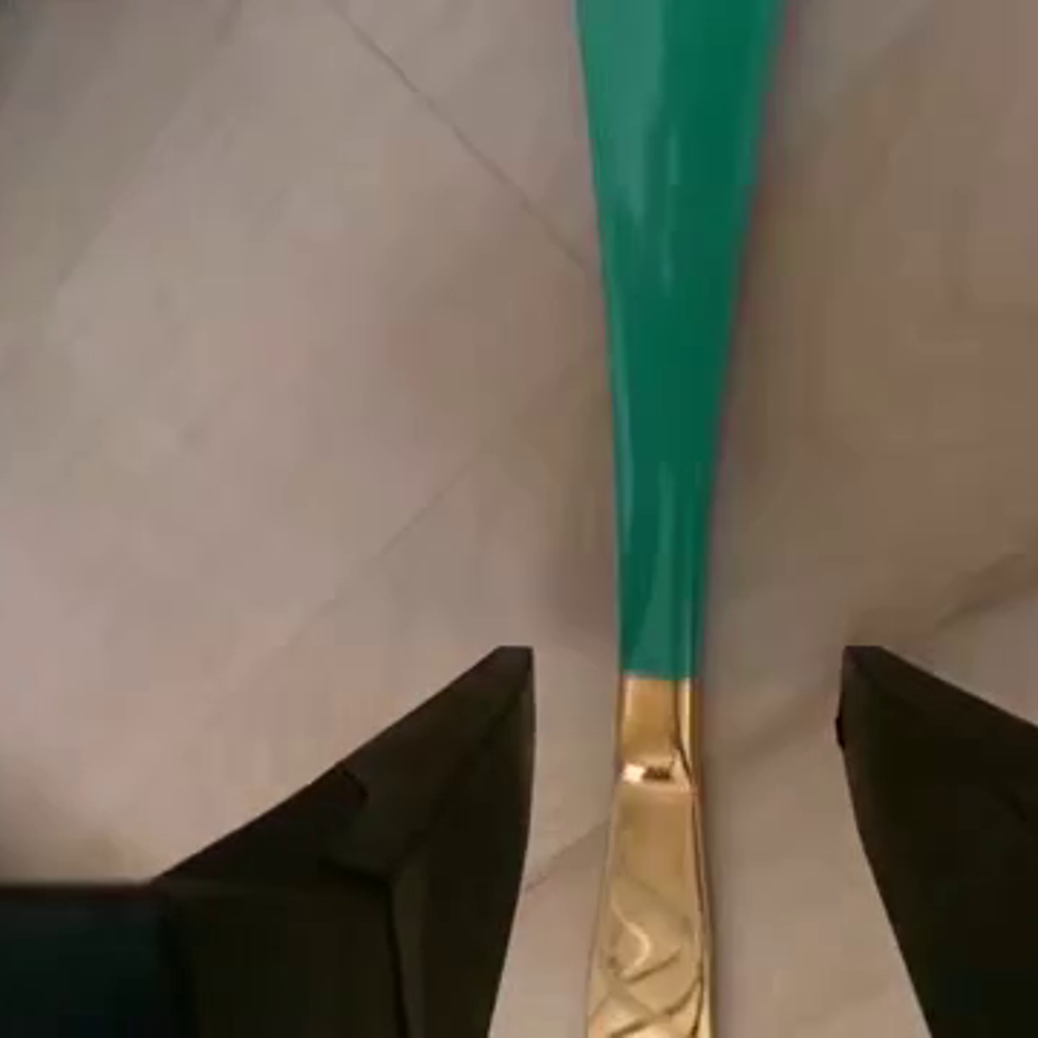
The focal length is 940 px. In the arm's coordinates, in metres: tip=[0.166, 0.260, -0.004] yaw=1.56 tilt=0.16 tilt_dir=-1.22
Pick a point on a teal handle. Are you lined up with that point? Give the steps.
Teal handle: pixel (679, 53)
Spot straight below the gripper: (705, 691)
Gap right in the image ≈ -0.004 m
Gap up in the image ≈ 0.067 m
Image right, in the arm's axes = (cos(yaw), sin(yaw)) = (cos(1.56), sin(1.56)) = (0.011, 1.000)
Image up, in the arm's axes = (-sin(yaw), cos(yaw)) = (-1.000, 0.011)
Move = gap right * image right + gap up * image up = -0.004 * (0.011, 1.000) + 0.067 * (-1.000, 0.011) = (-0.067, -0.003) m
Target = tip + move = (0.166, 0.260) + (-0.067, -0.003) = (0.099, 0.257) m
Distance to move = sqrt((-0.067)^2 + (-0.003)^2) = 0.067 m
Lined up (within 0.02 m)? 0.067 >= 0.02, so no
